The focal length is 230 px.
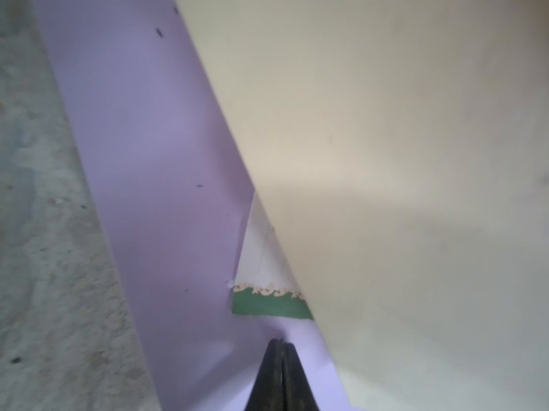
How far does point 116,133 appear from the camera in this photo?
0.240ft

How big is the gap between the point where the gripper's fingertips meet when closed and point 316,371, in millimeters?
22

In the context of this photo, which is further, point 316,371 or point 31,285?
point 316,371

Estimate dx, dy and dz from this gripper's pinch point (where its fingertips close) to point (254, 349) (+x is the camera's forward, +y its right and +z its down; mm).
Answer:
(3, -10, 1)

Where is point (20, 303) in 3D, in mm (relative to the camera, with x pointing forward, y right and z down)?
(75, -83, 30)

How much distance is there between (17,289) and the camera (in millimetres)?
75

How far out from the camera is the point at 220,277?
8.7 cm

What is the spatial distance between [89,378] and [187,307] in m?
0.043

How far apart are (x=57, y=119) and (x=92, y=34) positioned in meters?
0.025

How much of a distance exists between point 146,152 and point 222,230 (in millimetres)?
34

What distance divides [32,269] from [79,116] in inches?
1.89

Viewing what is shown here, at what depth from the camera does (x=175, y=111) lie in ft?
0.244

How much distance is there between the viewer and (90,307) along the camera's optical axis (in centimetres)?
8.0

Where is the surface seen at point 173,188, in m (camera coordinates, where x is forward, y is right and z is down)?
(0.078, -0.033, -0.005)

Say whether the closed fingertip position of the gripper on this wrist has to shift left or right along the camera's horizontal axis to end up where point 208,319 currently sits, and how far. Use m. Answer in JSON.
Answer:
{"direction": "left", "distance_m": 0.027}

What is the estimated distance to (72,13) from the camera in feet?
0.224

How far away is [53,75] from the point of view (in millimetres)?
69

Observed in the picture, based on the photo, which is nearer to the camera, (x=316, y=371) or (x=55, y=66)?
(x=55, y=66)

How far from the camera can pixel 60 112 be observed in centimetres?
7.1

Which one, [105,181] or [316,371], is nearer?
[105,181]

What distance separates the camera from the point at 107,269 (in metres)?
0.079

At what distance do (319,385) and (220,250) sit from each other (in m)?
0.073

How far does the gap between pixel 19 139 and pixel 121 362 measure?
7.6 cm

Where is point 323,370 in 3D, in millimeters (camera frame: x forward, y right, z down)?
(97, 22, 68)
